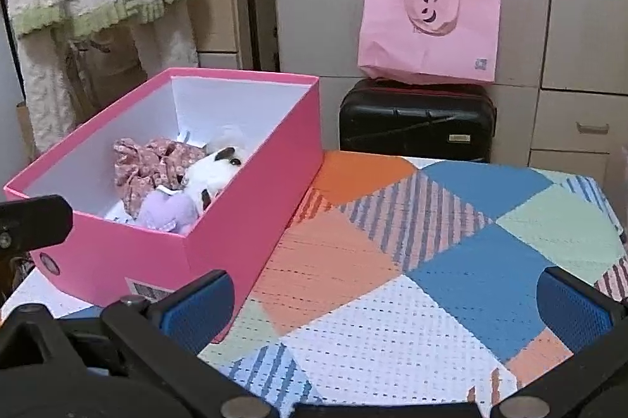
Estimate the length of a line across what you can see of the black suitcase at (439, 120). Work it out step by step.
True size ≈ 35.8 cm
Edges: (339, 115), (495, 124)
Apparent size = sqrt((495 - 339)^2 + (124 - 115)^2) = 156 px
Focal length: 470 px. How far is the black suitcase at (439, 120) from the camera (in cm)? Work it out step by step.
Depth = focal length * true size / apparent size = 470 * 35.8 / 156 = 107.9 cm
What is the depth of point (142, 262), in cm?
29.1
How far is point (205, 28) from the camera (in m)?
1.335
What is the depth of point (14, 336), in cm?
6.2
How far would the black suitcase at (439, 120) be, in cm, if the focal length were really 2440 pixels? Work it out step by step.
Depth = focal length * true size / apparent size = 2440 * 35.8 / 156 = 559.9 cm
